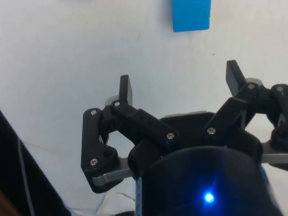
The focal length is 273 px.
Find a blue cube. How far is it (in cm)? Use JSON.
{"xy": [191, 15], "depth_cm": 35.9}
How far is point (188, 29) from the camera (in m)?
0.372
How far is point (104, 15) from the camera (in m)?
0.416
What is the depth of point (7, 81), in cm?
50.6
